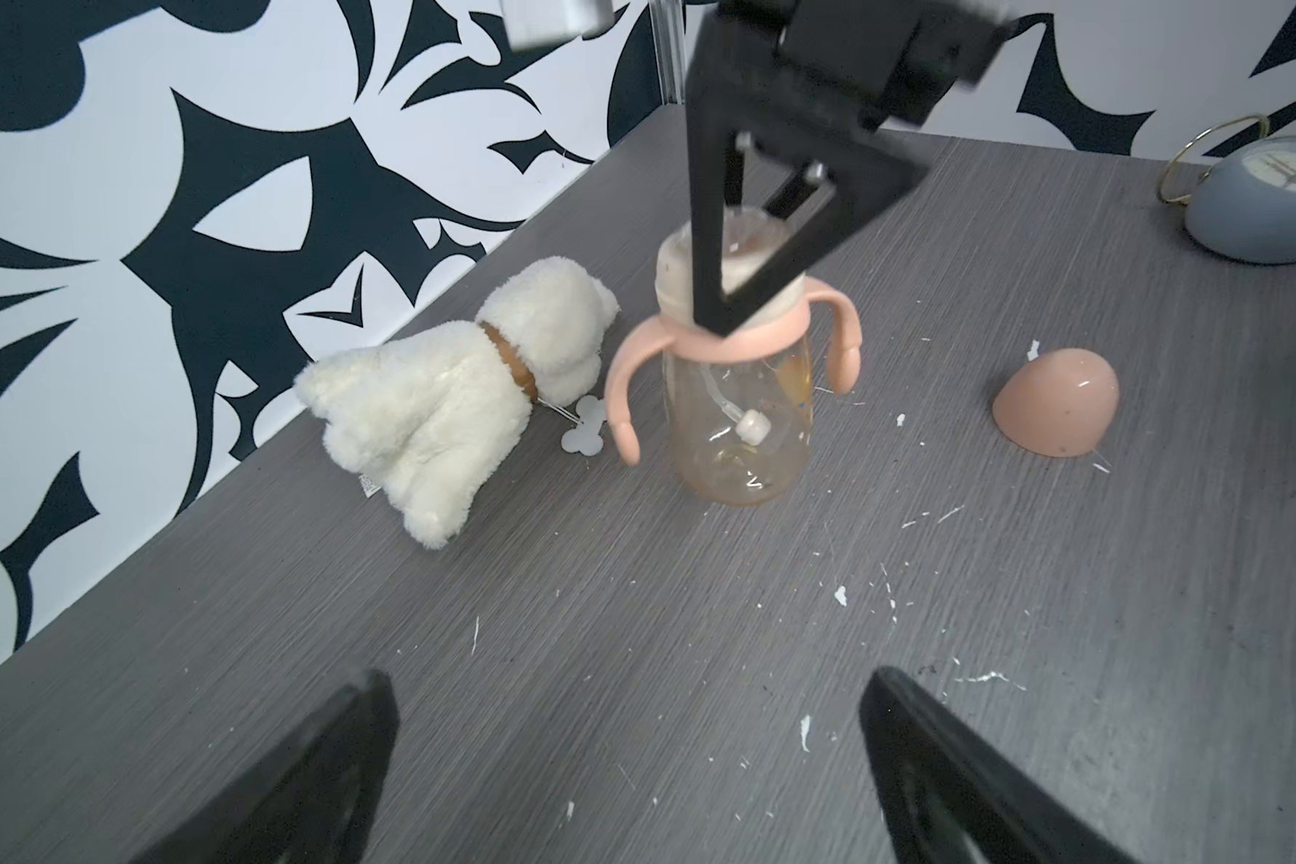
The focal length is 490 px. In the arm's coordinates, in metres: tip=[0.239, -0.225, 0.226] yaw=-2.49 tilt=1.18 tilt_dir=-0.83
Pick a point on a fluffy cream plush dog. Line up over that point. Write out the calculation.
Fluffy cream plush dog: pixel (423, 405)
Going straight down, the gripper lands at: (709, 799)
Error right in the picture: about -0.161 m
Error up in the picture: about 0.202 m
Picture right, in the arm's axes = (cos(yaw), sin(yaw)) = (cos(-2.49), sin(-2.49)) = (-0.795, -0.606)
Picture up, in the arm's axes = (-sin(yaw), cos(yaw)) = (0.606, -0.795)
Move = error right * picture right + error up * picture up = -0.161 * (-0.795, -0.606) + 0.202 * (0.606, -0.795) = (0.250, -0.063) m
Goal = tip + move = (0.239, -0.225) + (0.250, -0.063) = (0.489, -0.288) m
Length of the move = sqrt(0.250^2 + (-0.063)^2) = 0.258 m
Lined up already (within 0.02 m)? 0.258 >= 0.02, so no
